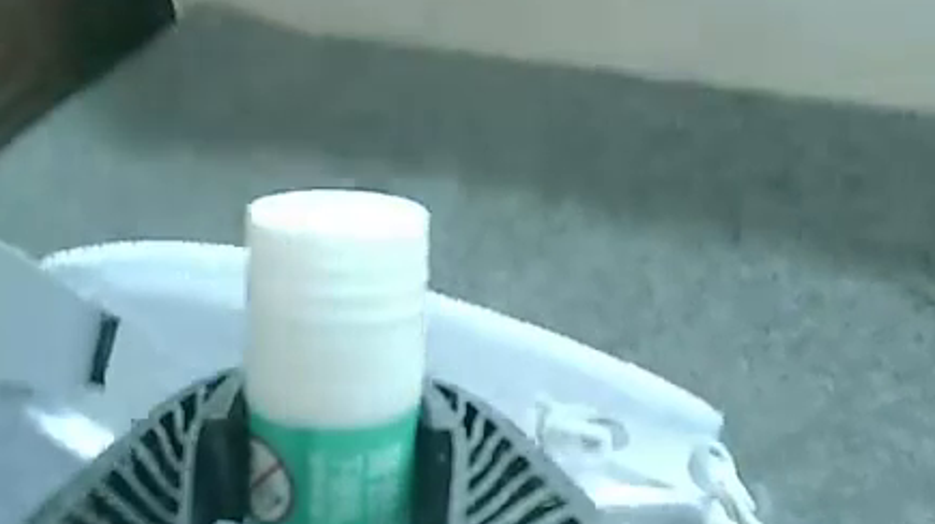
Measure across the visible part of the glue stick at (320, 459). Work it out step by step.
Actual size ≈ 1.8 cm
Edges: (250, 458), (411, 461)
Size in the image = √((411 - 250)² + (461 - 458)²) = 161 px
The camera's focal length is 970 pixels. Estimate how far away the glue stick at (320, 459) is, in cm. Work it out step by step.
Depth = focal length · actual size / size in the image = 970 · 1.8 / 161 = 10.8 cm
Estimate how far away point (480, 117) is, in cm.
54.3
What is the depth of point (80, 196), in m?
0.597
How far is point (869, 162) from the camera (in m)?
0.429
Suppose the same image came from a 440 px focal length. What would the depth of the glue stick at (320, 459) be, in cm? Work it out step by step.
Depth = focal length · actual size / size in the image = 440 · 1.8 / 161 = 4.9 cm
